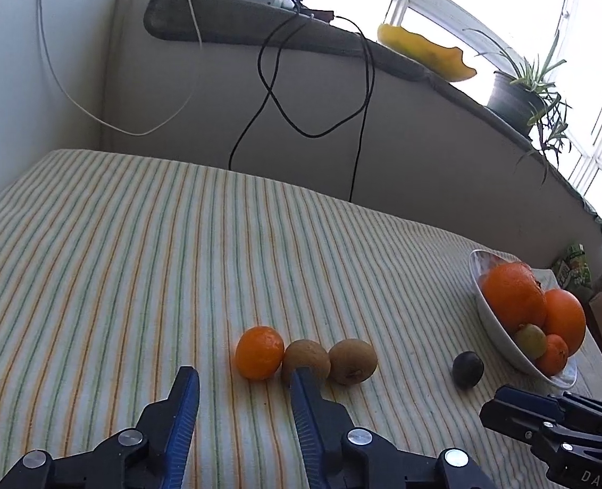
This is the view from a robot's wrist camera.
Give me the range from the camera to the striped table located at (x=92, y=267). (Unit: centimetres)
About 16 cm from the camera.

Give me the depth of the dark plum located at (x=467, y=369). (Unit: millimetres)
The dark plum located at (x=467, y=369) sits about 194 mm away.

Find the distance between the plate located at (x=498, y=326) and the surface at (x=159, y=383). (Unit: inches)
The distance is about 9 in.

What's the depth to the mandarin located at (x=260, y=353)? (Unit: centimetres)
About 15 cm.

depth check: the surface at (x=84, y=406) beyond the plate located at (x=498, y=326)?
No

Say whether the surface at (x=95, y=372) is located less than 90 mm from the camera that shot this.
No

